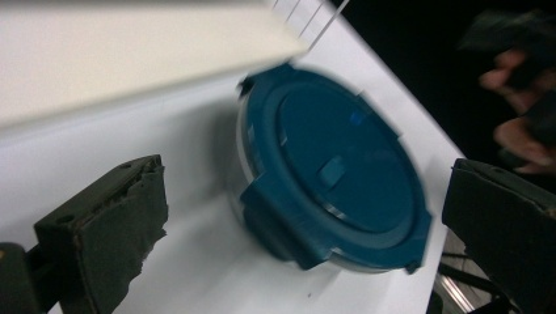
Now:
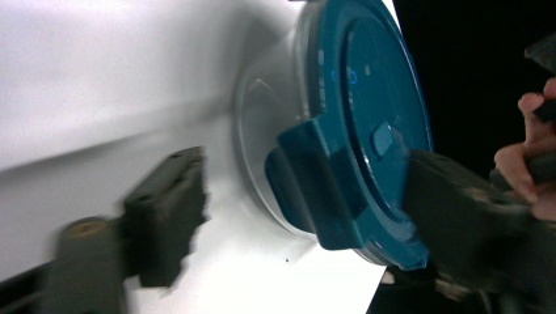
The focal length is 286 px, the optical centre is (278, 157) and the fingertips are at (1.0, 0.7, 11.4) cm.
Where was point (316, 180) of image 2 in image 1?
[275, 219]
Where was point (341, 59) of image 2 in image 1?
[276, 129]
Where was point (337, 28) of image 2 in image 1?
[267, 110]
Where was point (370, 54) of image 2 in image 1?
[305, 115]
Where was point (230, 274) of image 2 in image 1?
out of view
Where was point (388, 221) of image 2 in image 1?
[361, 236]
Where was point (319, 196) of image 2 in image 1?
[282, 230]
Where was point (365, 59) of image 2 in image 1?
[300, 120]
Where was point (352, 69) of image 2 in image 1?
[287, 134]
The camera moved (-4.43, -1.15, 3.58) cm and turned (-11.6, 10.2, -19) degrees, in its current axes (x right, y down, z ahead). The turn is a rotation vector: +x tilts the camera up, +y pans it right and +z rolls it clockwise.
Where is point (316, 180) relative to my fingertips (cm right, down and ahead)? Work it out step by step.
Same point in image 1: (275, 219)
Lens distortion: small
Without the rotation = (275, 219) rotated by (11.6, -10.2, 19) degrees = (214, 149)
Parallax in x = 214 - 316 = -102 px
Pixels from centre = 214 - 278 = -64 px
Depth = (focal length · move right - pixels from centre · move ahead) / parallax = (286 · (-4.43) - (-64) · 3.58) / (-102) = (-1266.98 - (-229.12)) / (-102) = -1037.86 / (-102) = 10.2 cm
Right of the camera = (x - centre x) · depth / focal length = (316 - 278) · 10.2 / 286 = 1.4 cm
Down from the camera = (y - centre y) · depth / focal length = (180 - 157) · 10.2 / 286 = 0.8 cm
Offset = (right, down, depth) - fingertips = (1.4, 0.8, 10.2) - (1.0, 0.7, 11.4) = (0.4, 0.1, -1.2) cm
If I closed now, would that point be between the fingertips? yes
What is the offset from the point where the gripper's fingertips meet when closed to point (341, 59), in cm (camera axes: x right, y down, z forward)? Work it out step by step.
Same point in image 1: (276, 129)
Lens distortion: small
Without the rotation = (276, 129) rotated by (11.6, -10.2, 19) degrees = (244, 61)
Parallax in x = 244 - 341 = -97 px
Pixels from centre = 244 - 278 = -34 px
Depth = (focal length · move right - pixels from centre · move ahead) / parallax = (286 · (-4.43) - (-34) · 3.58) / (-97) = (-1266.98 - (-121.72)) / (-97) = -1145.26 / (-97) = 11.8 cm
Right of the camera = (x - centre x) · depth / focal length = (341 - 278) · 11.8 / 286 = 2.6 cm
Down from the camera = (y - centre y) · depth / focal length = (59 - 157) · 11.8 / 286 = -4.0 cm
Offset = (right, down, depth) - fingertips = (2.6, -4.0, 11.8) - (1.0, 0.7, 11.4) = (1.6, -4.7, 0.4) cm
If I closed now, would that point be between the fingertips? no
